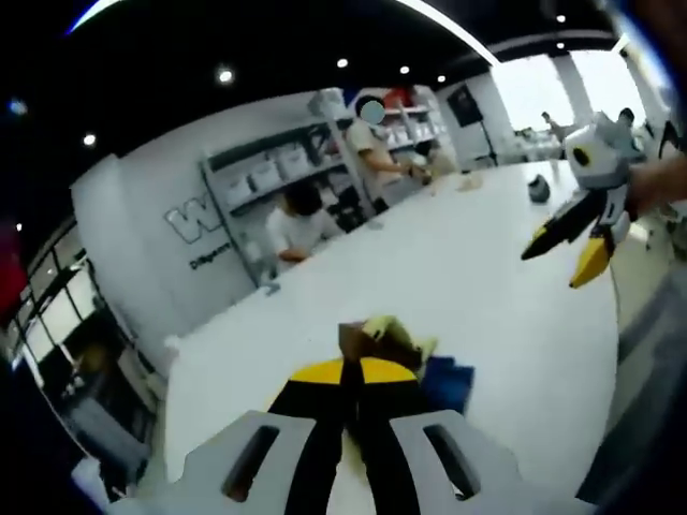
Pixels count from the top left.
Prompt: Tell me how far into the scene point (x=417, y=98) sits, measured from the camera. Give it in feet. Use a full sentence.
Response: The distance from the camera to point (x=417, y=98) comes out to 12.6 ft.

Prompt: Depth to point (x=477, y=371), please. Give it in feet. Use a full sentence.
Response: Looking through the camera, point (x=477, y=371) is about 0.9 ft away.

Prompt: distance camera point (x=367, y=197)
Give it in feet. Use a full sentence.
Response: Along the camera's viewing axis, point (x=367, y=197) is 8.7 ft out.

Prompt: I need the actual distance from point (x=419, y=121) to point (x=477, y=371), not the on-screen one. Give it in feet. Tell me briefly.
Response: Straight-line distance, point (x=419, y=121) to point (x=477, y=371): 14.6 ft.

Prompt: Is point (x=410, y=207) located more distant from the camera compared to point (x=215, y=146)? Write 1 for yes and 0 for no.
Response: 0

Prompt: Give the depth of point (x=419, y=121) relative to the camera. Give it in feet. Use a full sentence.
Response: The camera is separated from point (x=419, y=121) by 11.8 ft.

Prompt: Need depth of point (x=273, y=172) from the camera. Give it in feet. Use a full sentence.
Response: The distance between the lens and point (x=273, y=172) is 6.9 ft.

